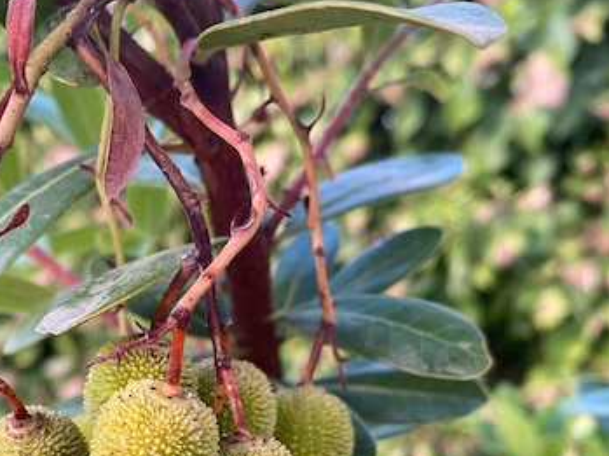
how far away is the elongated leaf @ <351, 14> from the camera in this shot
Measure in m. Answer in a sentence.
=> Relative to the camera, the elongated leaf @ <351, 14> sits at a depth of 0.169 meters.
